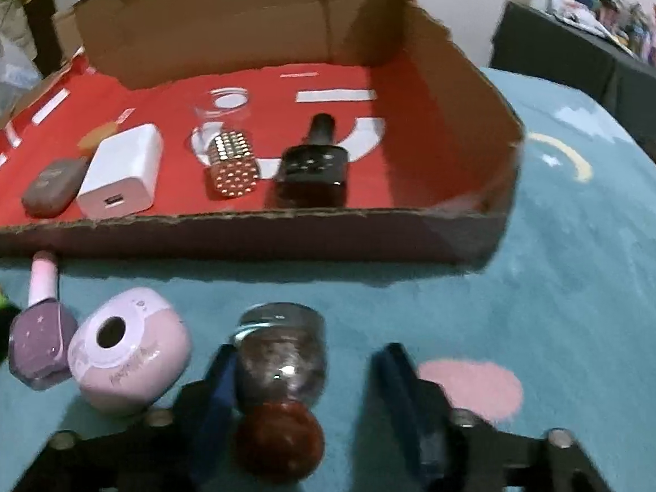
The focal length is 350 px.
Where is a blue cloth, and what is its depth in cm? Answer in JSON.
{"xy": [605, 300], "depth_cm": 12.3}
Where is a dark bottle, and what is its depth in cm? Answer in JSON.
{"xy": [313, 169], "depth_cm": 15.8}
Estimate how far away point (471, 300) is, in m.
0.133
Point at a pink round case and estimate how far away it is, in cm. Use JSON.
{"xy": [130, 350], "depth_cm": 10.4}
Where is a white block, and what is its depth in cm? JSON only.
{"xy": [121, 179], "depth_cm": 16.1}
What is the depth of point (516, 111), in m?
0.249
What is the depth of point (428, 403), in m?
0.083
